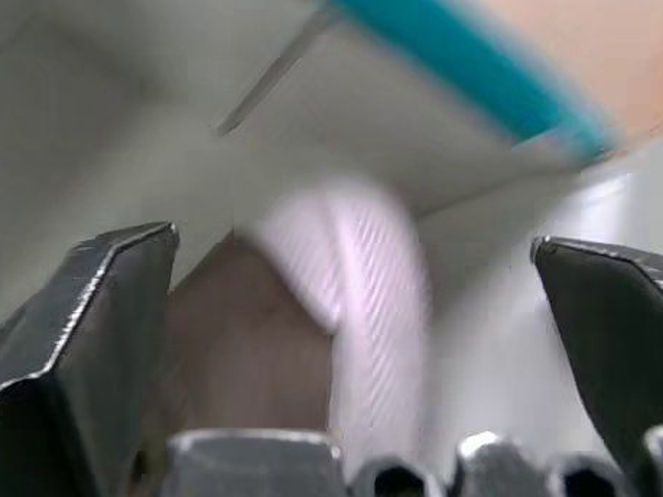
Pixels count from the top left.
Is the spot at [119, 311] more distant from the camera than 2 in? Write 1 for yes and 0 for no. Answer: 1
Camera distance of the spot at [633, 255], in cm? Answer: 8.0 cm.
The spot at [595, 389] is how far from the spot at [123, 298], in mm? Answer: Close to 68 mm.
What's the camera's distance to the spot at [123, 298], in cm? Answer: 7.4 cm from the camera.
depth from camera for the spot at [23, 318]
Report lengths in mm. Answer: The camera is 63 mm from the spot at [23, 318].
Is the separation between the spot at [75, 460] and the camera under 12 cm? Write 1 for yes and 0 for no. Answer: 1
